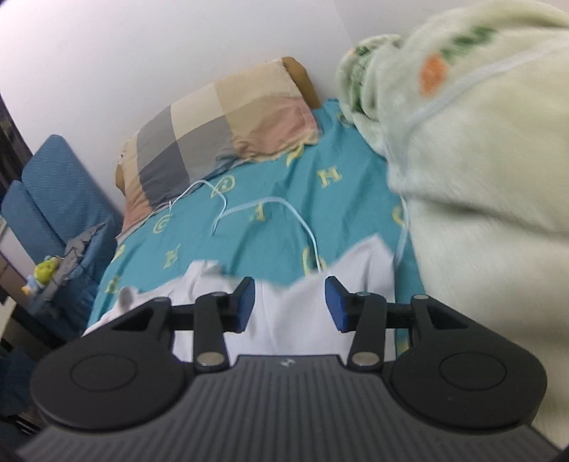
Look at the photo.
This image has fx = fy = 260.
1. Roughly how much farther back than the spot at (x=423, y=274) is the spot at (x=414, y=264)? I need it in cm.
9.6
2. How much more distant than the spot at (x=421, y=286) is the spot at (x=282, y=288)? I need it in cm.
7.2
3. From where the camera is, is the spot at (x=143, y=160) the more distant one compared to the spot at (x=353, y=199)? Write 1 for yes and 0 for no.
1
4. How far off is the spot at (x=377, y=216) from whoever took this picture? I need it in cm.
34.8
